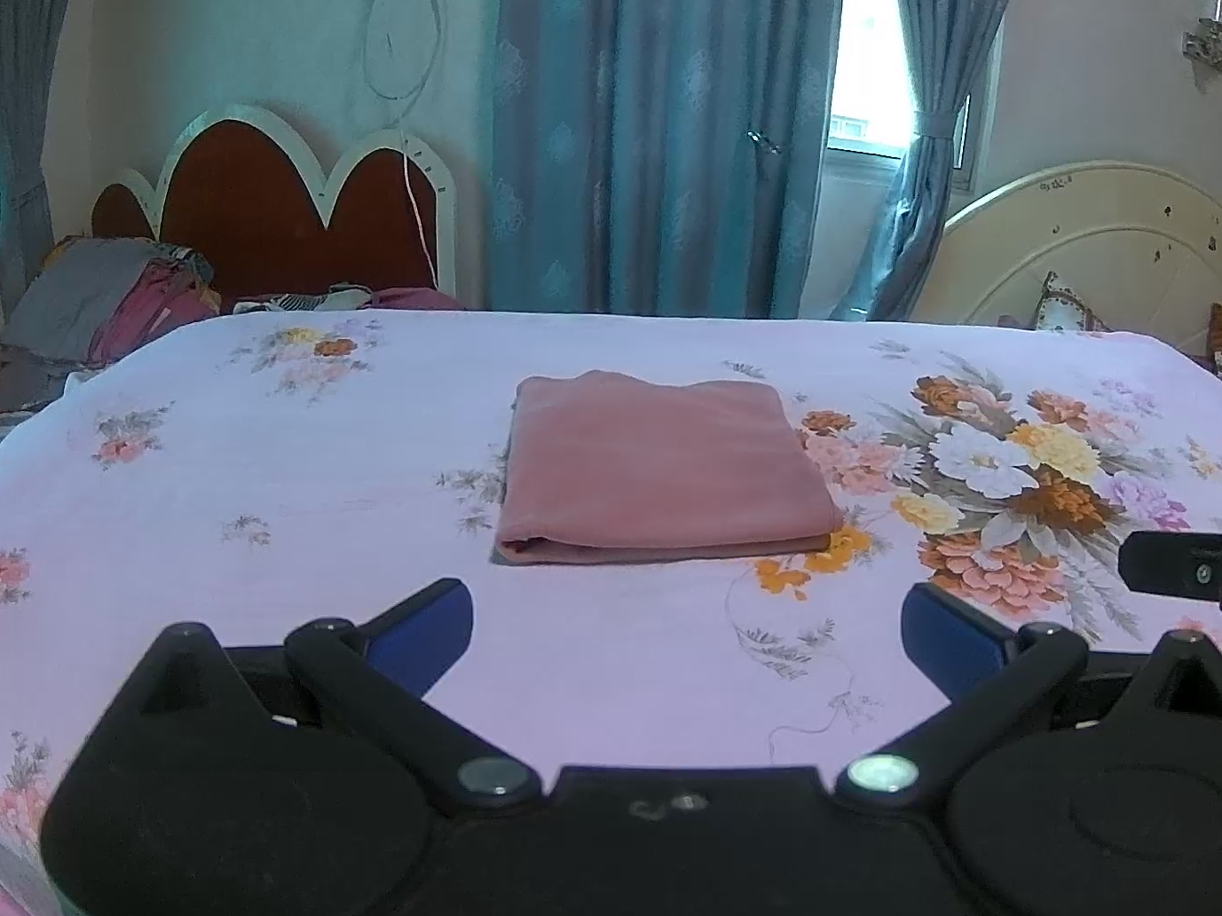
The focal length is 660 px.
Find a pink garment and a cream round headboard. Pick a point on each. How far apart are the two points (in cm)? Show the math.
Pink garment: pixel (624, 469), depth ≈ 51.3 cm
Cream round headboard: pixel (1141, 245), depth ≈ 167.5 cm
Difference in the image plane ≈ 160.8 cm
Depth difference = 167.5 - 51.3 = 116.2 cm
Distance = √(difference in the image plane² + depth difference²) = √(160.8² + 116.2²) = 198.4 cm
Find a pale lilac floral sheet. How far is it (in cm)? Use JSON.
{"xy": [254, 477], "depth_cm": 47.6}
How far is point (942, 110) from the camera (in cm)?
148.1
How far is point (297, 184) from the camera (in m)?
1.460
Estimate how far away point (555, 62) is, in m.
1.384
